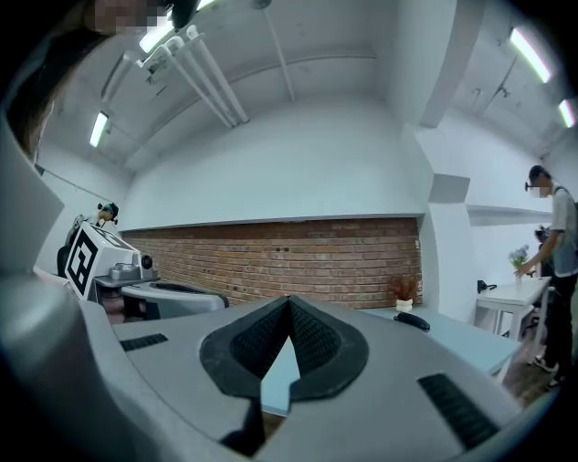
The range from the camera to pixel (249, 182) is 1.20 m.
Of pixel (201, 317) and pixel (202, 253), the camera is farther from pixel (202, 253).
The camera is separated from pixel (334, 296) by 0.93 m.
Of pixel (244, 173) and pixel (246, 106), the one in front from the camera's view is pixel (244, 173).
